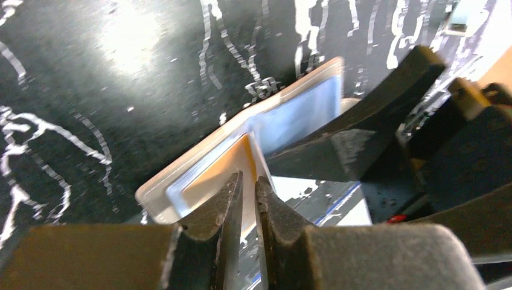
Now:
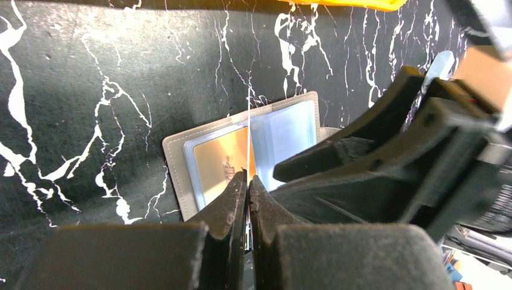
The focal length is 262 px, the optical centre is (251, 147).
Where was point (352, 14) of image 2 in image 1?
out of view
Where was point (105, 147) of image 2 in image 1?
[41, 210]
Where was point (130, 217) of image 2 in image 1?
hidden
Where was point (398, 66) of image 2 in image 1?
[429, 2]
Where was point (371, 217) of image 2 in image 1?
hidden
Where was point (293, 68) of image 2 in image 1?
[310, 30]
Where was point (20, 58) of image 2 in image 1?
out of view
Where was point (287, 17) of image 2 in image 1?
out of view
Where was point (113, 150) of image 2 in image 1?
[56, 209]
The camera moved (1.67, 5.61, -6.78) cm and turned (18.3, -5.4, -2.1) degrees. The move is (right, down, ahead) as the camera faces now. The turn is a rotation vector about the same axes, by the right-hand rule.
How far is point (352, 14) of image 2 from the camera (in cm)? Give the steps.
Match in image 1: out of view, so can't triangulate
Depth ≈ 27.6 cm
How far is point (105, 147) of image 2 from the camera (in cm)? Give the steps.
Match in image 1: (41, 210)
Lens distortion: small
Without the rotation = (41, 210) rotated by (-18.3, 5.4, 2.1) degrees = (51, 292)
Parallax in y = 292 - 147 = 145 px
Pixels from centre = 292 - 147 = 145 px
Depth = (focal length * move down - pixels from centre * move ahead) / parallax = (262 * 5.61 - 145 * (-6.78)) / 145 = (1469.82 - (-983.1)) / 145 = 2452.92 / 145 = 16.9 cm
